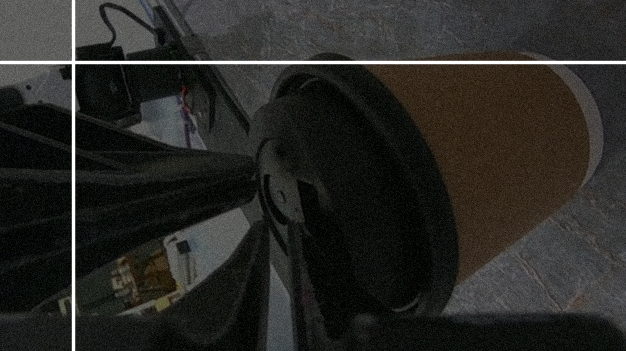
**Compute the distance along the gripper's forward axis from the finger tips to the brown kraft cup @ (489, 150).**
0.6 centimetres.

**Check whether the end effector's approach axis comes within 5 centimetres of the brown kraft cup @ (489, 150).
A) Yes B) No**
B) No

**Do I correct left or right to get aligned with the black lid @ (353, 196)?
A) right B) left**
A) right

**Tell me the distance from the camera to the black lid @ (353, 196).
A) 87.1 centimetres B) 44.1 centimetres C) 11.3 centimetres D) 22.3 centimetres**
C) 11.3 centimetres

